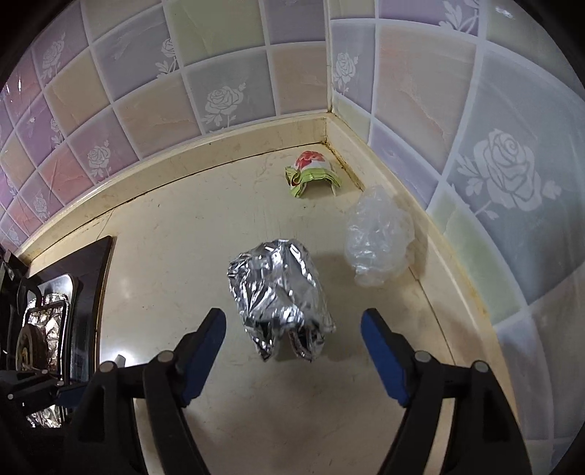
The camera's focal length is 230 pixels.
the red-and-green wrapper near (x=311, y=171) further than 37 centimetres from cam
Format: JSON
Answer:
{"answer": false}
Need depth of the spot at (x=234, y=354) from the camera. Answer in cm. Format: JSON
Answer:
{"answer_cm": 14.4}
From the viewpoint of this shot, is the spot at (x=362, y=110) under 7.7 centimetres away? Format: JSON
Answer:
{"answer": false}
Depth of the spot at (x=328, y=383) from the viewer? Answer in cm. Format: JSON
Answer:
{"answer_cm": 12.8}
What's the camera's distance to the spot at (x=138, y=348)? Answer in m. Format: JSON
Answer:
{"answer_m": 0.147}
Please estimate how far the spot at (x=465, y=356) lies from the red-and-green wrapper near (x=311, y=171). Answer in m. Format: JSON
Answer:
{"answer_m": 0.200}
